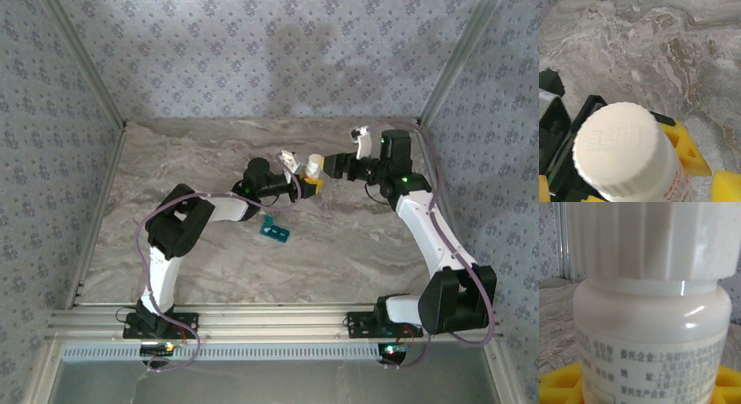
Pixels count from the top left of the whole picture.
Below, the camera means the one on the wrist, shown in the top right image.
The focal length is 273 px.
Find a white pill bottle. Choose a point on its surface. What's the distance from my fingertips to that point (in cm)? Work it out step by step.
Where the fingertips would meet: at (630, 186), depth ≈ 9.3 cm
White pill bottle: at (619, 153), depth ≈ 11.6 cm
Forward = object depth − fingertip depth = 11.6 − 9.3 = 2.3 cm
Right of the fingertips ≈ -0.4 cm
Down from the fingertips ≈ -0.6 cm
Total distance = √(forward² + right² + down²) = √(2.3² + (-0.4)² + (-0.6)²) = 2.4 cm
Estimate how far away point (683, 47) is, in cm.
45.8
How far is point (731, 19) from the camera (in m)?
0.43
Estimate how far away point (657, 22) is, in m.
0.53
